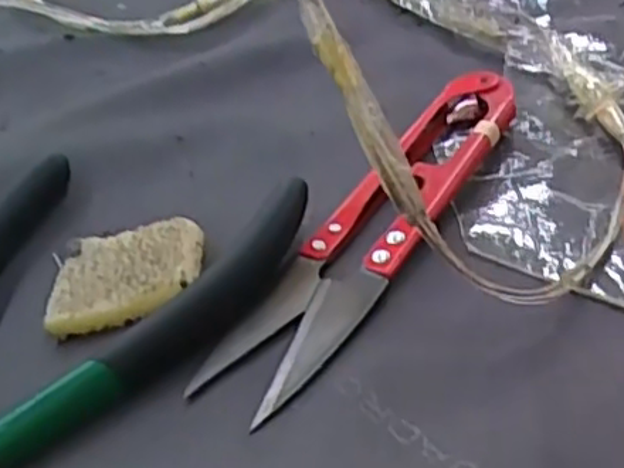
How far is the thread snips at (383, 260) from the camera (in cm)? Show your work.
Endpoints: (462, 75), (186, 398)
True span: about 9.9 cm
Span in the image = sqrt((462 - 186)^2 + (398 - 75)^2) = 425 px
Focal length: about 850 px
Depth = focal length * true span / span in the image = 850 * 9.9 / 425 = 19.8 cm
